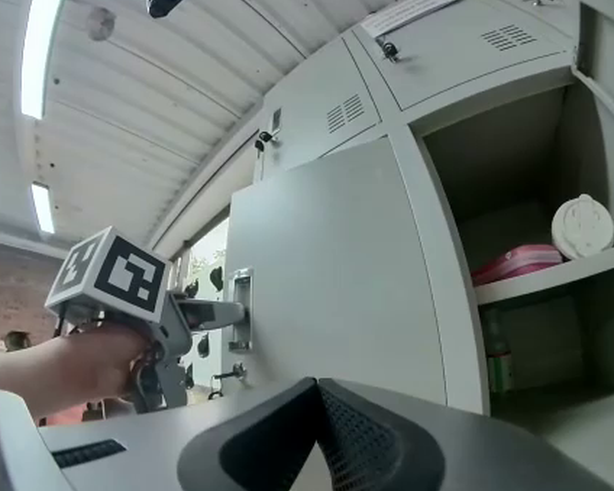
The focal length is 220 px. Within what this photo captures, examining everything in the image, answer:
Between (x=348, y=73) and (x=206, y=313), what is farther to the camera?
(x=348, y=73)

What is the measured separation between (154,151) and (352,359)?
247.1 centimetres

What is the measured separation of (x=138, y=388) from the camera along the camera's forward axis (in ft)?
0.424

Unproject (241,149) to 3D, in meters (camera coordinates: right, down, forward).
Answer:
(-0.554, -0.809, 1.766)

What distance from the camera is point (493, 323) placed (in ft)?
1.161

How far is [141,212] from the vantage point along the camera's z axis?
2.580m

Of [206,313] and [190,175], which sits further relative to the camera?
[190,175]

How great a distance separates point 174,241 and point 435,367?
3.334m

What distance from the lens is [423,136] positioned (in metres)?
0.255

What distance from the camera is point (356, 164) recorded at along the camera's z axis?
27.8cm

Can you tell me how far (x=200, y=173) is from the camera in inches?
78.41

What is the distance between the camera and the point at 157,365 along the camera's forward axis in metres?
0.147

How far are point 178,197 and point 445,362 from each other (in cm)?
276.2

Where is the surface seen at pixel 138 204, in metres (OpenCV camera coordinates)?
(-2.147, -0.562, 2.443)

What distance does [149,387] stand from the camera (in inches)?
5.41

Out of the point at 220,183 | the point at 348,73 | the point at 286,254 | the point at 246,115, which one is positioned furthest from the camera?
the point at 220,183

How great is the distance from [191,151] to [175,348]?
89.77 inches

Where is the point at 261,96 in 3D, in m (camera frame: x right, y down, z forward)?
(-0.367, -1.183, 1.577)

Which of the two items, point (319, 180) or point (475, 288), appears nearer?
point (475, 288)

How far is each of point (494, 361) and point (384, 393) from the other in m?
0.445

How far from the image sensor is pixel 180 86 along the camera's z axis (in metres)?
1.380

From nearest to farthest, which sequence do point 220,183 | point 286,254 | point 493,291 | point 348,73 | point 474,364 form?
1. point 474,364
2. point 493,291
3. point 286,254
4. point 348,73
5. point 220,183

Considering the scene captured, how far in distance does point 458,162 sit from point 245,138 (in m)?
1.739
